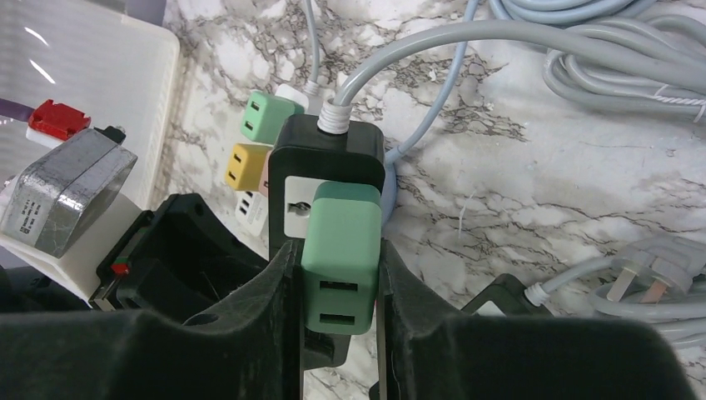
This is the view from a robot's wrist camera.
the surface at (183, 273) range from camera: 210 mm
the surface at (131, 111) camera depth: 538 mm
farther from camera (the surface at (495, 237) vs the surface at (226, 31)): the surface at (226, 31)
